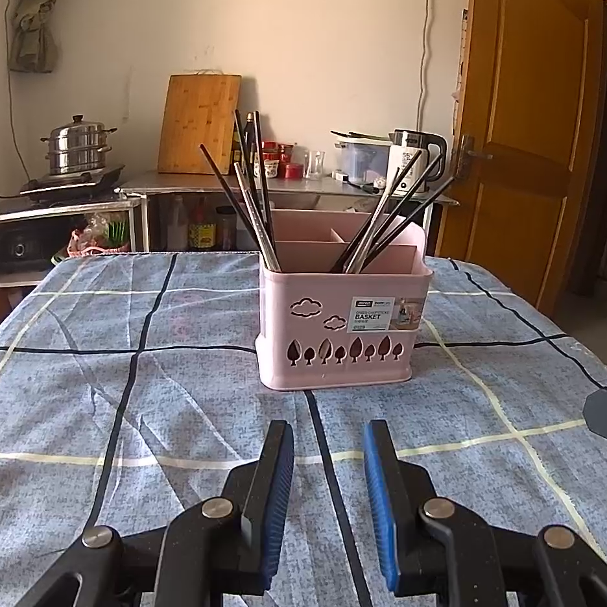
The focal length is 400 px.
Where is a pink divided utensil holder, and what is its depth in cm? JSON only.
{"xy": [331, 329], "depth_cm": 34.4}
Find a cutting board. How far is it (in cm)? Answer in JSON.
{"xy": [201, 101], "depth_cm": 139.7}
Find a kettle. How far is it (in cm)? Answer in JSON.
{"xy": [406, 139], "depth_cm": 128.5}
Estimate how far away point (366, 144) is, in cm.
146.0
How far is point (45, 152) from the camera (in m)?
1.32
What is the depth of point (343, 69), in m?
1.49
